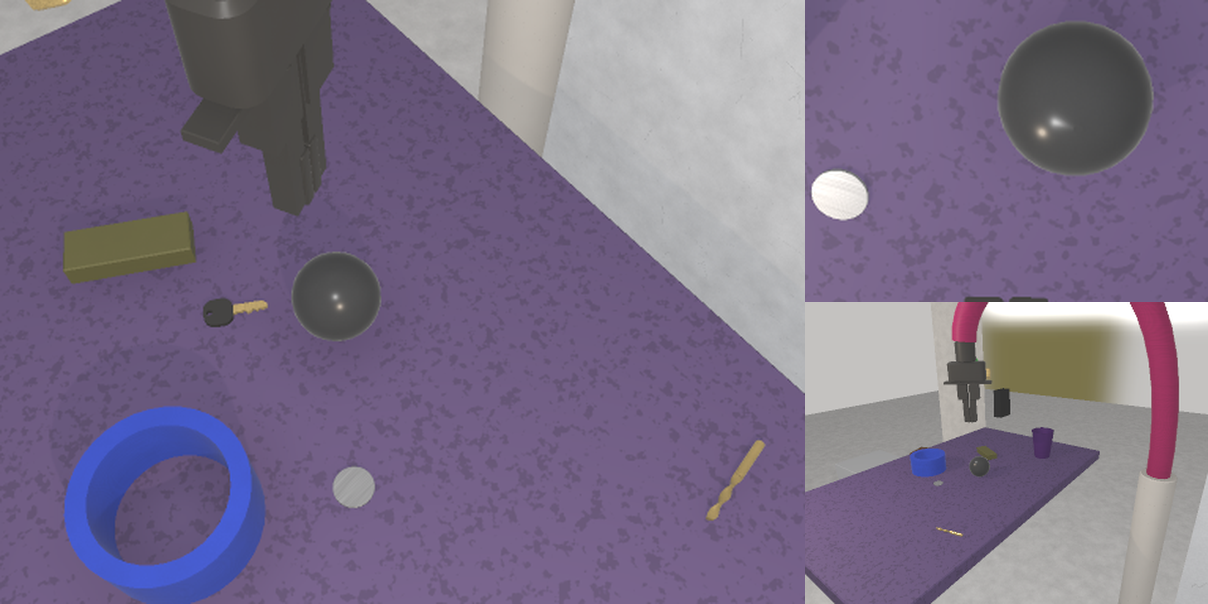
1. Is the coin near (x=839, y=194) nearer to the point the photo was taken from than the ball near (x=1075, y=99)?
No
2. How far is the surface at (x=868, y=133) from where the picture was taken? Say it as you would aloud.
Twenty-eight centimetres
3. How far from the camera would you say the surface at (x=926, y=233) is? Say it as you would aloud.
Thirty centimetres
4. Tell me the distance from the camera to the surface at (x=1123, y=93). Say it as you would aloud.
Twenty-one centimetres
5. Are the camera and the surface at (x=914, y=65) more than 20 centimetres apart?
Yes
